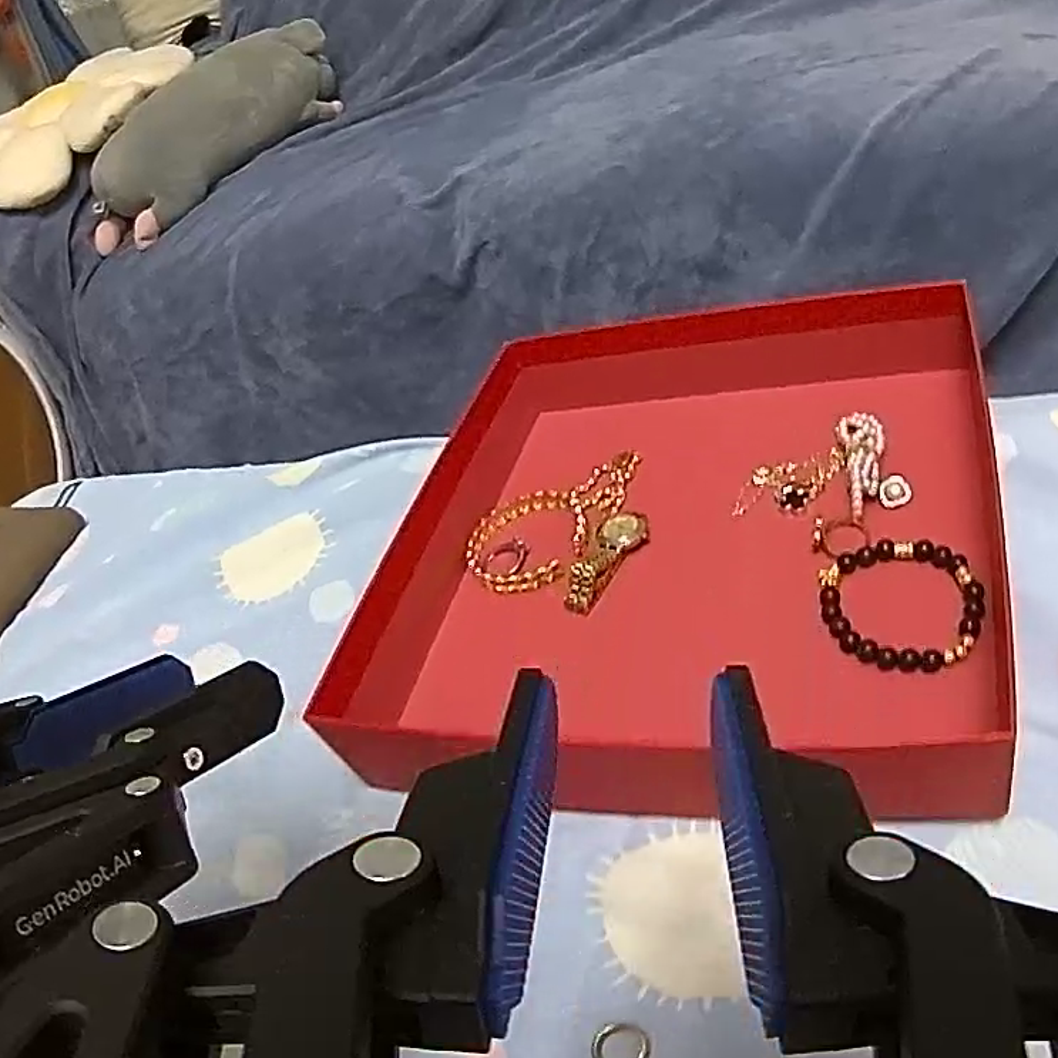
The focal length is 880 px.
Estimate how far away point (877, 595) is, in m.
0.321
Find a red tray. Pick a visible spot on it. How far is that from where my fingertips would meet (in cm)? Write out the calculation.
Where the fingertips would meet: at (634, 706), depth ≈ 12.9 cm
Red tray: at (671, 771), depth ≈ 25.2 cm
Forward = object depth − fingertip depth = 25.2 − 12.9 = 12.3 cm
Right of the fingertips ≈ 1.2 cm
Down from the fingertips ≈ 5.5 cm
Distance = √(forward² + right² + down²) = √(12.3² + 1.2² + 5.5²) = 13.5 cm
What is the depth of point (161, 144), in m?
1.069
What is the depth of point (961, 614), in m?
0.300
